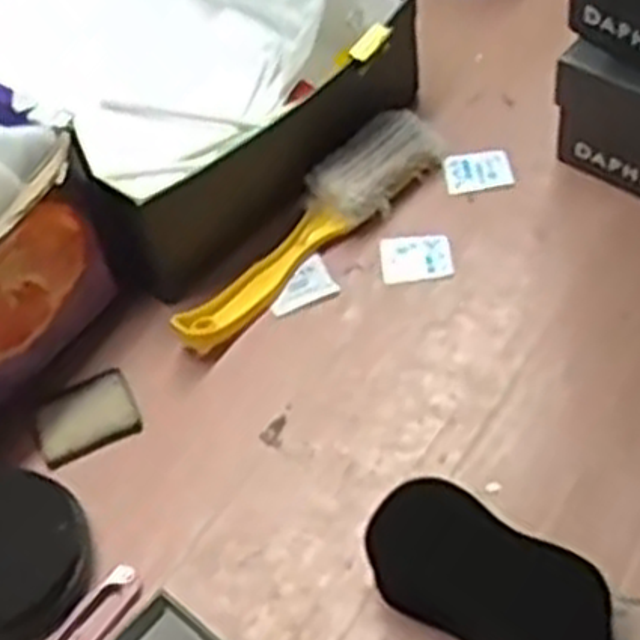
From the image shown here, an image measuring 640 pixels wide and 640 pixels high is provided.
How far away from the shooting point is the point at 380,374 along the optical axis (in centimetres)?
67.6

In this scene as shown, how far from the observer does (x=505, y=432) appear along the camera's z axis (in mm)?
646

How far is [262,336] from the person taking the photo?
69.7 cm

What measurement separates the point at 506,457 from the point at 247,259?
0.21 m

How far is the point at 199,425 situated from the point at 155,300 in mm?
100

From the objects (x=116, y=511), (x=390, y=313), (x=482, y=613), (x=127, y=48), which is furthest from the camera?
(x=127, y=48)

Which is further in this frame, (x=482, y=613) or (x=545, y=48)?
(x=545, y=48)

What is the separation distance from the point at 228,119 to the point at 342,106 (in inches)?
4.07

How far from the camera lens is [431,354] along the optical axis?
0.68 meters

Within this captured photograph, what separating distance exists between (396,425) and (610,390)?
13.0 centimetres

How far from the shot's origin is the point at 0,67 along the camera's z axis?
2.665 feet

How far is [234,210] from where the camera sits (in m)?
0.70

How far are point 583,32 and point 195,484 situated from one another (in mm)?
368

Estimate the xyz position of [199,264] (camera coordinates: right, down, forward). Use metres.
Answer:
(-0.077, -0.036, 0.708)

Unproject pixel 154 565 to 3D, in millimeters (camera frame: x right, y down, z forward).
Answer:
(-89, 132, 616)

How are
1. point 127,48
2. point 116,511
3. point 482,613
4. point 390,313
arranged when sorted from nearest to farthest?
point 482,613 → point 116,511 → point 390,313 → point 127,48

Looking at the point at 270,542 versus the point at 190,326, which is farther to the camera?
the point at 190,326

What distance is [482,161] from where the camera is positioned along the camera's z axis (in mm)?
765

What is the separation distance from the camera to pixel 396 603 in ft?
1.92

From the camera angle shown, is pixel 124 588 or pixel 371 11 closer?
pixel 124 588

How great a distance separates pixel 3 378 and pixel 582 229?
14.65 inches

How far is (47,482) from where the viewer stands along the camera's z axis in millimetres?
622

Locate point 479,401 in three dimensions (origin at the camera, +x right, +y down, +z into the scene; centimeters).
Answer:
(9.5, 4.8, 65.9)
